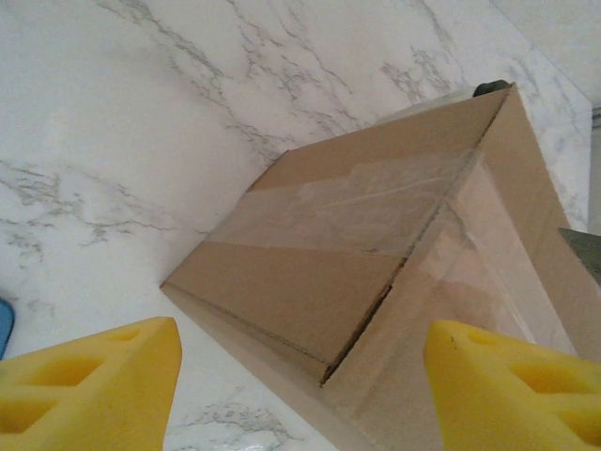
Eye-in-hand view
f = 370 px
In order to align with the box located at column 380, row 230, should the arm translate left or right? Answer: Right
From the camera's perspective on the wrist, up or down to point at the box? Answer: Up
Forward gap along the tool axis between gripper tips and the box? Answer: ~4cm
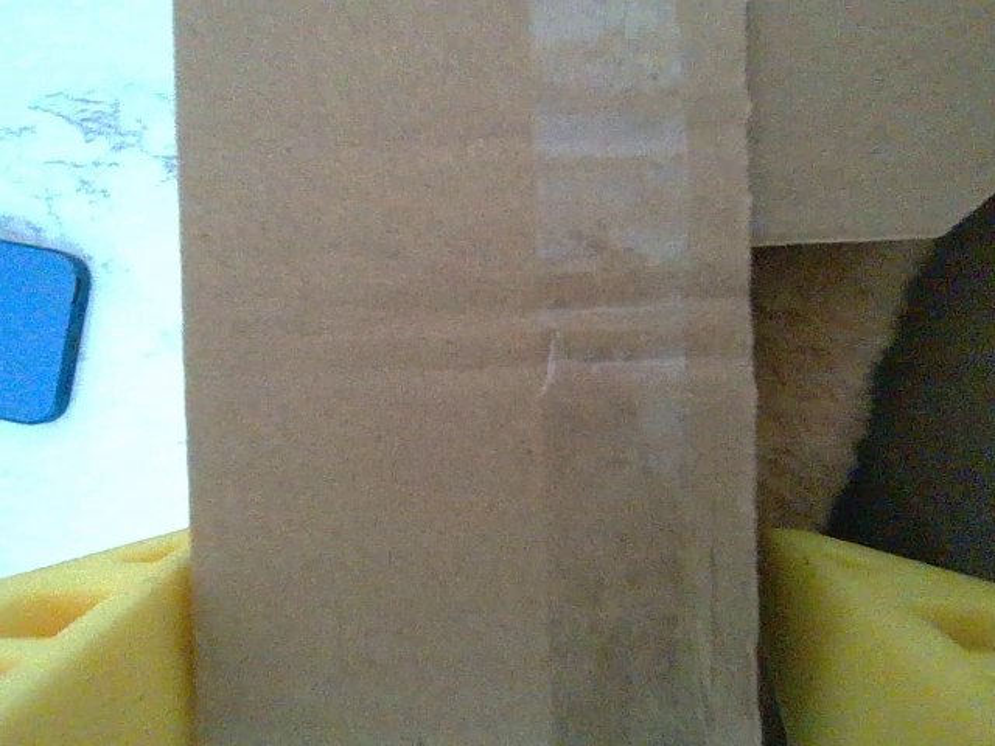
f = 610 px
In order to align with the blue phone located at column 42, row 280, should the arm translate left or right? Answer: Left
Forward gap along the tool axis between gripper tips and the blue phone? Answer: ~16cm
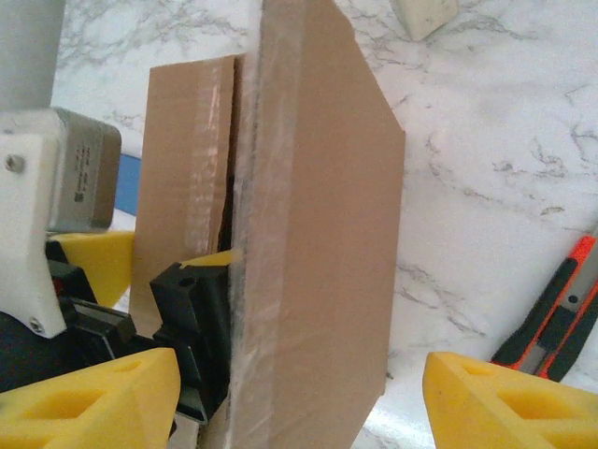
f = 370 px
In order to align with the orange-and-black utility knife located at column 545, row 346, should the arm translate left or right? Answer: Right
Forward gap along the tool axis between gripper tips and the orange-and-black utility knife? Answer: ~13cm
